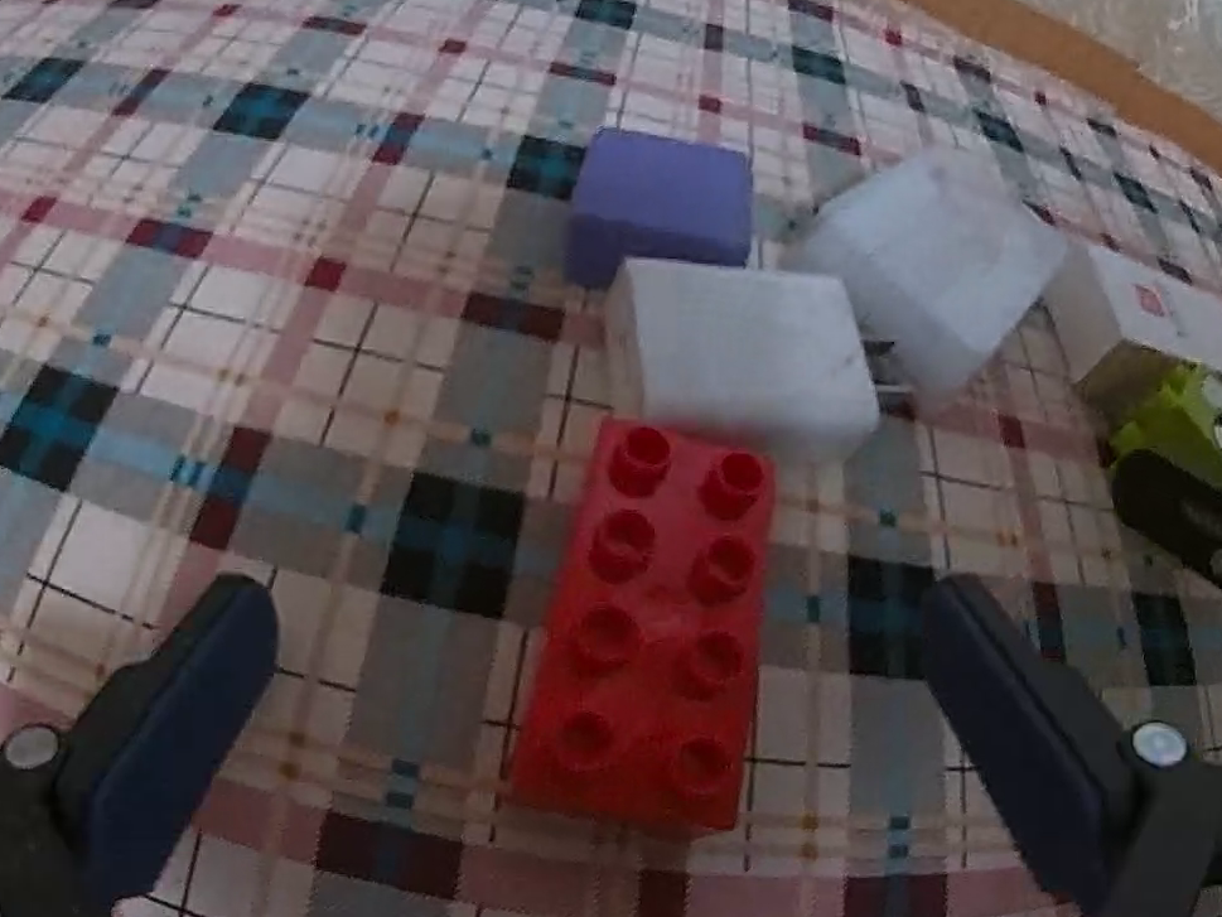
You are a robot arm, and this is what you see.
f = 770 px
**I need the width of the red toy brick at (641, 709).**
~30 mm

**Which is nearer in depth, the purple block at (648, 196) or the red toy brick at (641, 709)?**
the red toy brick

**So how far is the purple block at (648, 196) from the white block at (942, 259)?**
~77 mm

